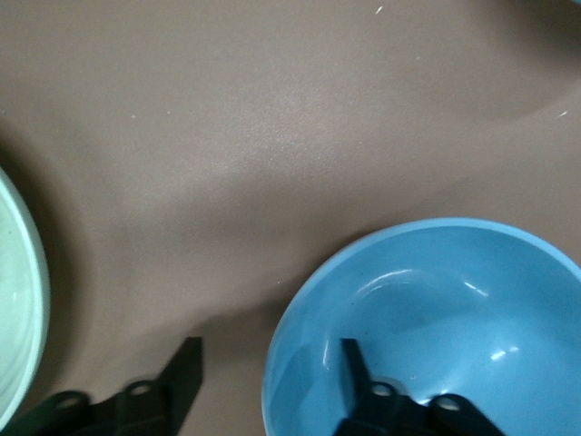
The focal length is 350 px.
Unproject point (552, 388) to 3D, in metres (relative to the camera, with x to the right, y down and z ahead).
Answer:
(0.111, 0.071, 0.149)

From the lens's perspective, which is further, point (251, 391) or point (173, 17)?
point (251, 391)

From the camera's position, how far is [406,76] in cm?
16.6

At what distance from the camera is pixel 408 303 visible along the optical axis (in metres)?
0.16

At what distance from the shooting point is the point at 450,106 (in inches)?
6.62

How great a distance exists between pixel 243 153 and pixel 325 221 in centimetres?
5.1

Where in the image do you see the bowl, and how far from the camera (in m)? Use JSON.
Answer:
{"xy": [454, 299], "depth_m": 0.161}

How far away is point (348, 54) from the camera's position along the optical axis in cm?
16.5

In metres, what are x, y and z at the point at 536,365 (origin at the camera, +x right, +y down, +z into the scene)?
(0.107, 0.063, 0.153)

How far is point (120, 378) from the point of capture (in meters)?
0.18

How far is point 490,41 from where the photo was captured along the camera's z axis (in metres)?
0.17

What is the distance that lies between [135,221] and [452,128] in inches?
6.32

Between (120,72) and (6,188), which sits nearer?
(6,188)

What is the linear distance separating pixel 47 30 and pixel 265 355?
187 mm

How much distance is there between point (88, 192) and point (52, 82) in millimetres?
53

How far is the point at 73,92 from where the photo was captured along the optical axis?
164mm

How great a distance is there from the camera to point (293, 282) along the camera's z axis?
6.92 inches
